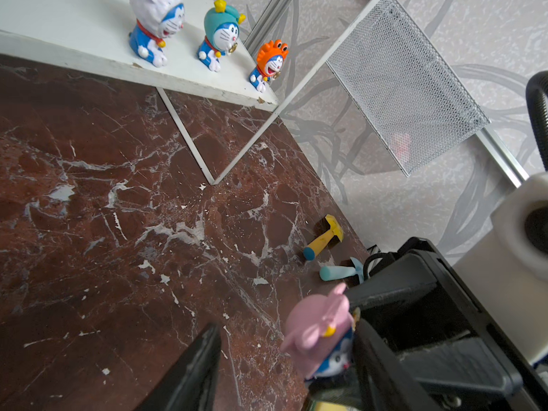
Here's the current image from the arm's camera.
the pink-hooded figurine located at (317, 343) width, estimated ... 2.7 cm
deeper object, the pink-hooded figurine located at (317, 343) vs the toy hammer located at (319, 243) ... The toy hammer
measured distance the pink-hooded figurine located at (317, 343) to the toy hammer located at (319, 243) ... 38.0 cm
